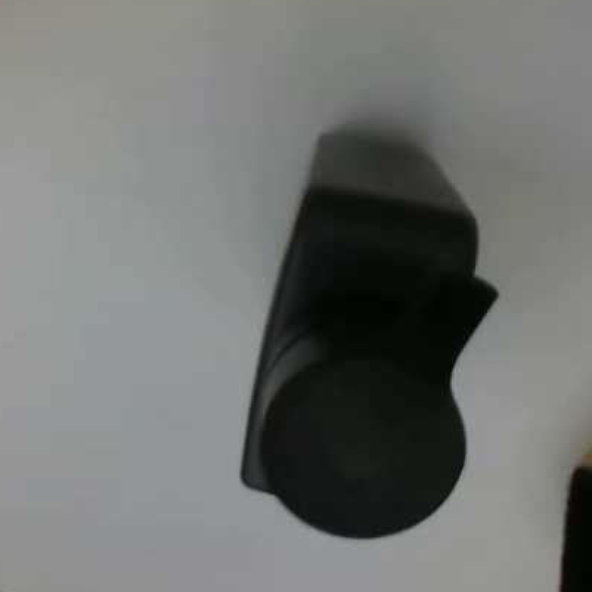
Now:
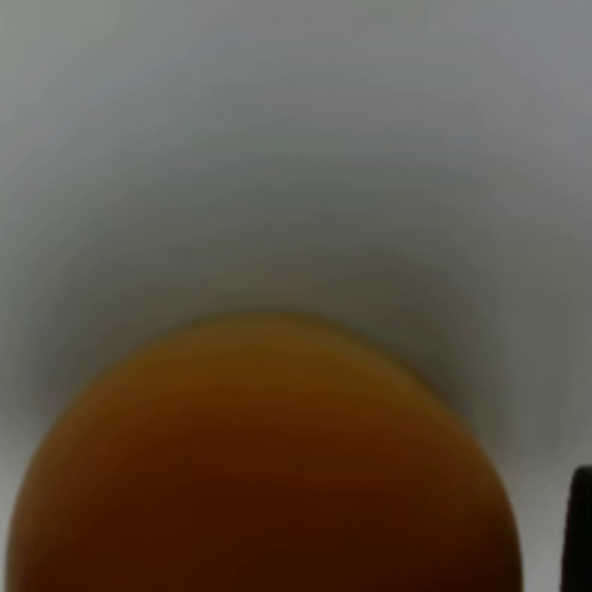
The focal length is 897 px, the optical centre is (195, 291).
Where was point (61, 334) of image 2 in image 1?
[570, 386]
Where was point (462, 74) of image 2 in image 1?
out of view
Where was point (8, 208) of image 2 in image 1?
[577, 317]
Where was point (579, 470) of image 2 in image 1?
on the gripper
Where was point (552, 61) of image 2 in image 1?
out of view
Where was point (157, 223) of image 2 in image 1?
out of view
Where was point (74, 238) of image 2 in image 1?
out of view
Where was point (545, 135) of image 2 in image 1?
out of view
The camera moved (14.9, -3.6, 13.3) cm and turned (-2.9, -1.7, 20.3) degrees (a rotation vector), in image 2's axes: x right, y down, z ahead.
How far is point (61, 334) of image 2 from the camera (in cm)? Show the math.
Same point in image 1: (570, 386)
Lens distortion: small
With the camera's turn undone = (570, 386) rotated by (2.9, 1.7, -20.3) degrees = (603, 200)
Parallax in x = 603 − 61 = 542 px
Pixels from centre = 603 − 195 = 408 px
Depth = (focal length × move right − pixels from centre × move ahead) ÷ parallax = (897 × 14.9 − 408 × 13.3) ÷ 542 = (13365.3 − 5426.4) ÷ 542 = 7938.9 ÷ 542 = 14.6 cm
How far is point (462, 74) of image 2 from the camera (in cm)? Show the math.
Same point in image 1: out of view, so can't triangulate
Depth ≈ 13.6 cm
